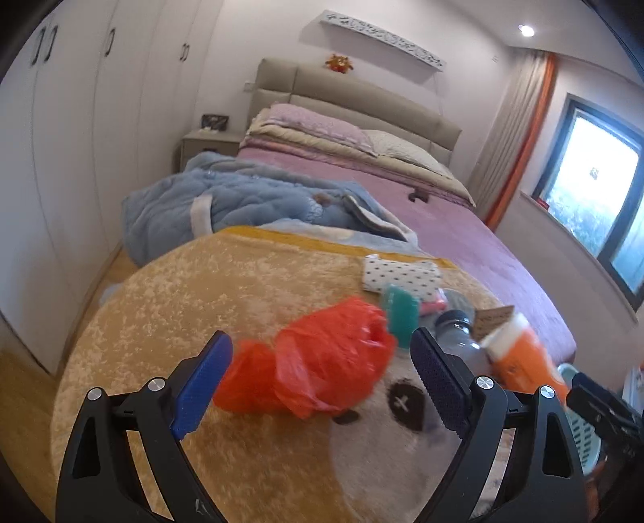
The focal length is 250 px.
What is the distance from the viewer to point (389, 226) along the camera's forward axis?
0.573 m

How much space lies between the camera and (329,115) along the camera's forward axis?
5.332ft

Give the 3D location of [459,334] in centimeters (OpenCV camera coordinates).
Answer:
(12.4, 6.3, 19.4)

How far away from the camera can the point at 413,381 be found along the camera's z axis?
0.194 metres

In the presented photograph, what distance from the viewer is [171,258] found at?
21.5cm

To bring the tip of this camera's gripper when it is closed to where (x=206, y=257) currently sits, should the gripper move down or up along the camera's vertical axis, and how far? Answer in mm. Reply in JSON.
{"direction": "up", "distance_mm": 43}

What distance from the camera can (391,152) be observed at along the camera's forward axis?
58.03 inches

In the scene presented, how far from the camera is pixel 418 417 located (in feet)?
0.548

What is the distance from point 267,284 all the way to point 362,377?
127 mm

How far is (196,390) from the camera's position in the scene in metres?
0.071

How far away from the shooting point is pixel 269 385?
13.1cm

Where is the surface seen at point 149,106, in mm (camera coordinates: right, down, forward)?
(-967, -889, 907)

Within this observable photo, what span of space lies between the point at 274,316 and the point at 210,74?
2223 mm

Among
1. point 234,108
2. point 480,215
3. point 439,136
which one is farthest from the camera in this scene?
point 480,215

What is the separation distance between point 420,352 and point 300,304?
13.8 cm

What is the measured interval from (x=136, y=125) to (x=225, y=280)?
132.8 centimetres

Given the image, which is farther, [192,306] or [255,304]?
[255,304]

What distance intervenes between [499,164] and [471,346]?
252.5 cm

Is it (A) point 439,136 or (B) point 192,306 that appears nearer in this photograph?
(B) point 192,306

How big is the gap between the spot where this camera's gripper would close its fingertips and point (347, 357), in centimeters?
2.5

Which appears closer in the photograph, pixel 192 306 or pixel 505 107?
pixel 192 306

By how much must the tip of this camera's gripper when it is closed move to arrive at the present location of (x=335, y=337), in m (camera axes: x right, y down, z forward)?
(0.008, 0.008, 0.012)

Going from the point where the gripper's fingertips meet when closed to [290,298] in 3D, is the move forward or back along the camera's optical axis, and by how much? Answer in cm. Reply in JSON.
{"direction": "forward", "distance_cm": 9.1}

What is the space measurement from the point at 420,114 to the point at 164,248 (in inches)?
85.94

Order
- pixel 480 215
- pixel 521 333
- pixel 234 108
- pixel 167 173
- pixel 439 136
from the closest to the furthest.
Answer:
pixel 521 333 → pixel 167 173 → pixel 234 108 → pixel 439 136 → pixel 480 215

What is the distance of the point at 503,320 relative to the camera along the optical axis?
9.35 inches

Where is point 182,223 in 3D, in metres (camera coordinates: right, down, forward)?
(-0.252, -0.076, 0.393)
